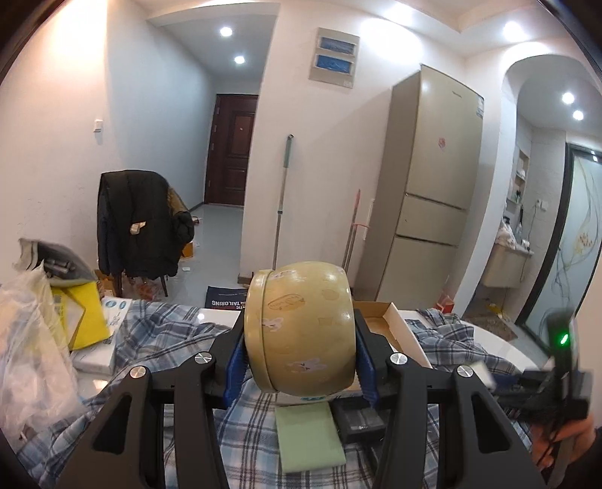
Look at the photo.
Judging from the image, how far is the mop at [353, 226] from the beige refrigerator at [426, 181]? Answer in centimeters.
Approximately 55.7 cm.
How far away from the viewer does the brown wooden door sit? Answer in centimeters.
Approximately 354.4 cm.
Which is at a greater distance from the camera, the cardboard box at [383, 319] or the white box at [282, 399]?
The cardboard box.
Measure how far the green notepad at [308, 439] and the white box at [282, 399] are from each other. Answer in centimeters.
Approximately 6.2 cm.
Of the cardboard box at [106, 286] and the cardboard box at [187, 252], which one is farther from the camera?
The cardboard box at [187, 252].
